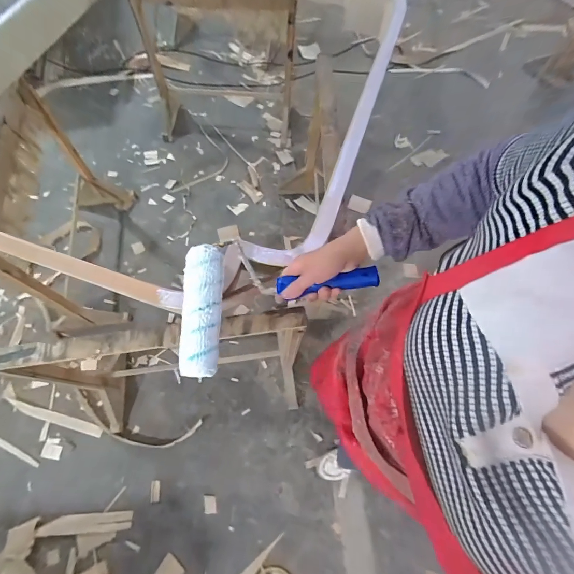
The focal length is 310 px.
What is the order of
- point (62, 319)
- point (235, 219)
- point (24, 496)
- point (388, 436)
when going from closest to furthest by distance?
1. point (388, 436)
2. point (24, 496)
3. point (62, 319)
4. point (235, 219)

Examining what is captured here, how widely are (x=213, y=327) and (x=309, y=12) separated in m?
2.679

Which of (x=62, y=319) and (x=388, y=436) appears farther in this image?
(x=62, y=319)

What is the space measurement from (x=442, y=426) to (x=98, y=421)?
4.745 ft

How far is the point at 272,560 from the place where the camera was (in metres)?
1.145

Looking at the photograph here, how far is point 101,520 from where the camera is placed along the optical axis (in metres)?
1.136

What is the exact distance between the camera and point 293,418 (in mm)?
1315

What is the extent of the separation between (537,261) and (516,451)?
0.128m

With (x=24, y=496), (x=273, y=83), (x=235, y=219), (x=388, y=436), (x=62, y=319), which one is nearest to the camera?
(x=388, y=436)

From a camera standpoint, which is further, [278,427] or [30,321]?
[30,321]

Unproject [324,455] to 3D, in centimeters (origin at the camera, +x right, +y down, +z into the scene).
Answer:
(14.2, 66.4, 125.0)

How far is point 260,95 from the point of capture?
6.594ft

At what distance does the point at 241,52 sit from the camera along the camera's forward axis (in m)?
2.373

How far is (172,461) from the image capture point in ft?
4.026

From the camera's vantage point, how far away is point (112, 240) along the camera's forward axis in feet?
5.381

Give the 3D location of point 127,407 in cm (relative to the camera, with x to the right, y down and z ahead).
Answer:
(-67.7, 51.1, 127.4)

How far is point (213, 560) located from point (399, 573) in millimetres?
684

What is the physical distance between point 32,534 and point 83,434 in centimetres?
35.5

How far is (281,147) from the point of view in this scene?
1966mm

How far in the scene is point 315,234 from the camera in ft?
2.165

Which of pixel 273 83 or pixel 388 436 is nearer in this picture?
pixel 388 436

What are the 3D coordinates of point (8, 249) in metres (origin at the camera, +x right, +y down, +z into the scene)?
(-0.617, -0.082, 0.646)

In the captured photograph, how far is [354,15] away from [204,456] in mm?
1743
